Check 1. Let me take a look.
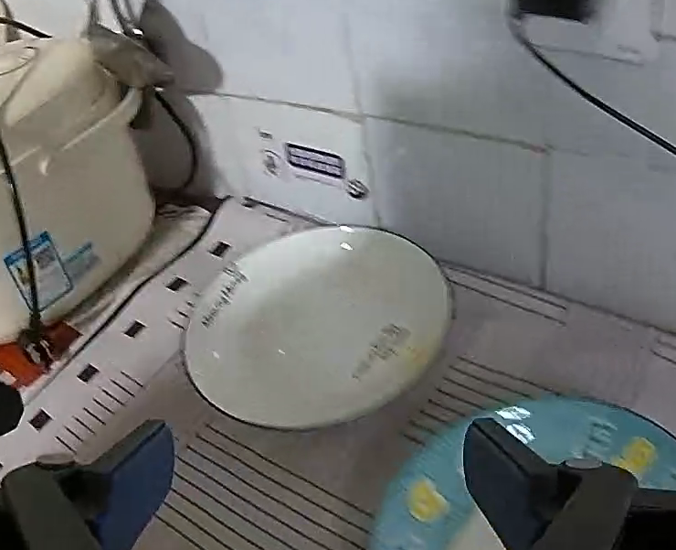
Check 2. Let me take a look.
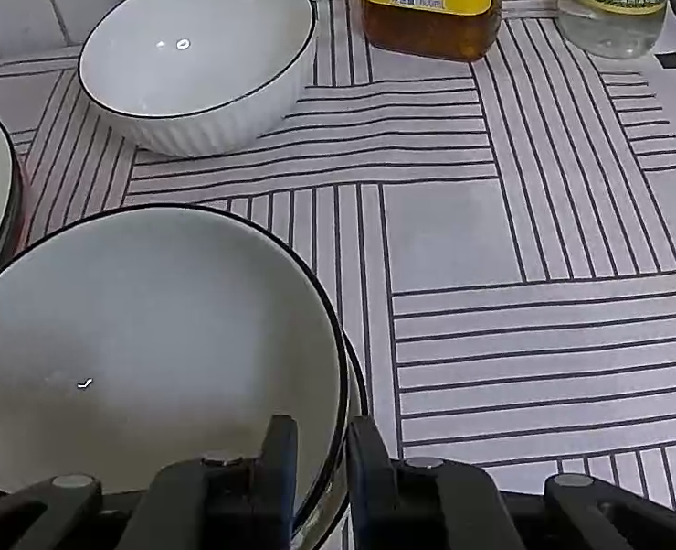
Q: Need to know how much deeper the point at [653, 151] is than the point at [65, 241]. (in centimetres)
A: Roughly 13.9 cm farther from the camera.
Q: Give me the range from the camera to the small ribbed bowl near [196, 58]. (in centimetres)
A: Roughly 34.7 cm.
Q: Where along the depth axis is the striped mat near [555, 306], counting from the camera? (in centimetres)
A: It's roughly 26.8 cm from the lens.
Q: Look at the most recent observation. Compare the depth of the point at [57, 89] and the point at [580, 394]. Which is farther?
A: It would be the point at [57, 89].
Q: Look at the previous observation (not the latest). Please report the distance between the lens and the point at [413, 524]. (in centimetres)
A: Its depth is about 35.7 cm.
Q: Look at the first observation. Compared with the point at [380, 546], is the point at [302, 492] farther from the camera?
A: yes
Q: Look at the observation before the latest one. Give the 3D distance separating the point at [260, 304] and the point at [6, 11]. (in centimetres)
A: I get 50.5 cm.
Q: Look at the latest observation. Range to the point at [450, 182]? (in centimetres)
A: 31.4 cm.
